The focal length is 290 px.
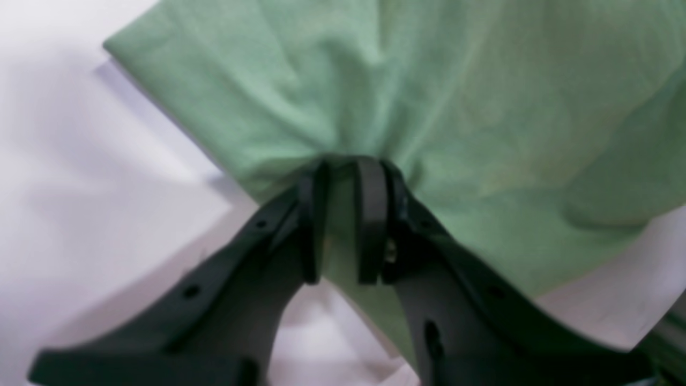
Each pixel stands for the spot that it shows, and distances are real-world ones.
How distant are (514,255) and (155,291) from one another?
0.151m

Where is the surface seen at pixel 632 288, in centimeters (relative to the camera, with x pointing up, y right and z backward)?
(-5.0, 15.3, -15.4)

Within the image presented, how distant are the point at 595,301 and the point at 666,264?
0.145 feet

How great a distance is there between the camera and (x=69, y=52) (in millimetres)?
89

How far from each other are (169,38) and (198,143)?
36 millimetres

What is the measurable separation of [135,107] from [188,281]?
71 mm

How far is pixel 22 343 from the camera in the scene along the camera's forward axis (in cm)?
10.6

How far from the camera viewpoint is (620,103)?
0.128 meters

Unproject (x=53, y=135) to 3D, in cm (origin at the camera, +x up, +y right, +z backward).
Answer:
(2.0, -9.5, -9.2)

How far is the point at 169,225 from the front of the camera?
106mm

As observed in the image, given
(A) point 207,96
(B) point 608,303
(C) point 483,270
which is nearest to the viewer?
(C) point 483,270

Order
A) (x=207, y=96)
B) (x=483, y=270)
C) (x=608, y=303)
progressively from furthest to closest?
(x=608, y=303)
(x=207, y=96)
(x=483, y=270)

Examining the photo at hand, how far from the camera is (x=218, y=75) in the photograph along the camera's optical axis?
0.321 feet

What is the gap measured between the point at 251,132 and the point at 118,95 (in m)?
0.043

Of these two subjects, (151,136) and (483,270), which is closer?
(483,270)

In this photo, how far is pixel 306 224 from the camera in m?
0.084

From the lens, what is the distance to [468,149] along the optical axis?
122 mm

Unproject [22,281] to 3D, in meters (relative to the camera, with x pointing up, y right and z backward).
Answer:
(-0.030, -0.117, -0.101)

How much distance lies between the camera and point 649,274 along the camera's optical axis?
153 millimetres

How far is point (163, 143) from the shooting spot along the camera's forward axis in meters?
0.102

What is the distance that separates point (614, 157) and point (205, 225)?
179 millimetres

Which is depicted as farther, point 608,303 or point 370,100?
point 608,303

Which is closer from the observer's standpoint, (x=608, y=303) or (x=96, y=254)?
(x=96, y=254)
